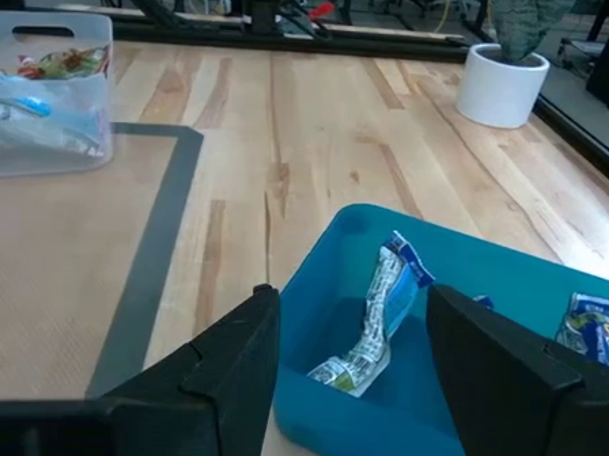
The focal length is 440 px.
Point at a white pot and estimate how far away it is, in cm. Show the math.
Location: (500, 86)
Edges: (462, 76), (537, 96)
Size in pixels = √((537 − 462)² + (96 − 76)²) = 78 px
Physical size ≈ 9.1 cm
Depth = focal length × physical size / size in pixels = 440 × 9.1 / 78 = 51.3 cm
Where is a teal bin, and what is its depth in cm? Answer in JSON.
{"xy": [385, 433], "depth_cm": 17.4}
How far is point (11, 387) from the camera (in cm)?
22.2
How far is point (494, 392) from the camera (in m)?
0.07
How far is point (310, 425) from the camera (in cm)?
19.7
